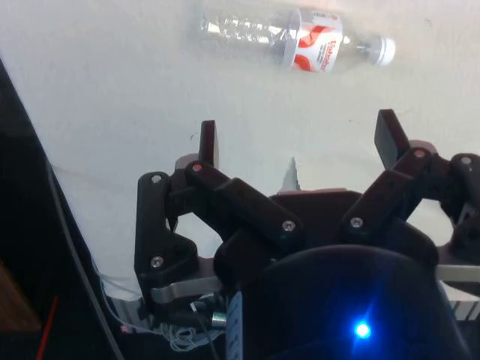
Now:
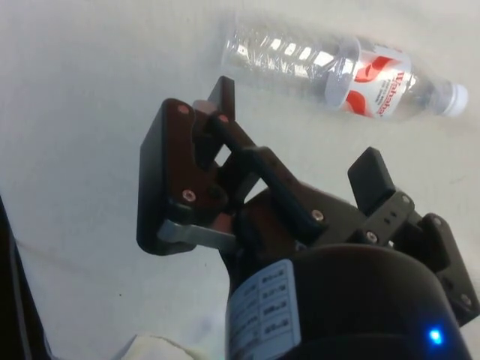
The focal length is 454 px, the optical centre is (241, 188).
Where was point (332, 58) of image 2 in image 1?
[280, 29]
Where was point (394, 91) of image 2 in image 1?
[330, 52]
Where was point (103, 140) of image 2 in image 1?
[116, 107]
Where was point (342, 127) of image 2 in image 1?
[303, 78]
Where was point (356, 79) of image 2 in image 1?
[299, 46]
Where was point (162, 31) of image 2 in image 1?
[149, 19]
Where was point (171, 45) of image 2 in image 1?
[158, 29]
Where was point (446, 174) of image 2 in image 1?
[395, 108]
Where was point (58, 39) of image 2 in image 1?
[71, 33]
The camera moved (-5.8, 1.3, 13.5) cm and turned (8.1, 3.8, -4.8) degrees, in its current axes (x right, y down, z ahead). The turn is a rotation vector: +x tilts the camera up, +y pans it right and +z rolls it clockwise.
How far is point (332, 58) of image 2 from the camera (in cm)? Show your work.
Match in image 1: (280, 29)
Lens distortion: small
Corrected for the turn = (280, 29) rotated by (-8.1, -3.8, 4.8) degrees = (259, 101)
Shift in x = 259 - 332 = -73 px
Pixels from centre = 259 - 241 = 18 px
Depth = (focal length * move right - pixels from centre * move ahead) / shift = (454 * (-5.8) - 18 * 13.5) / (-73) = (-2633.2 - 243) / (-73) = -2876.2 / (-73) = 39.4 cm
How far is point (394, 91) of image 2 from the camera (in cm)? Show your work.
Match in image 1: (330, 52)
Lens distortion: small
Corrected for the turn = (330, 52) rotated by (-8.1, -3.8, 4.8) degrees = (305, 127)
Shift in x = 305 - 394 = -89 px
Pixels from centre = 305 - 241 = 64 px
Depth = (focal length * move right - pixels from centre * move ahead) / shift = (454 * (-5.8) - 64 * 13.5) / (-89) = (-2633.2 - 864) / (-89) = -3497.2 / (-89) = 39.3 cm
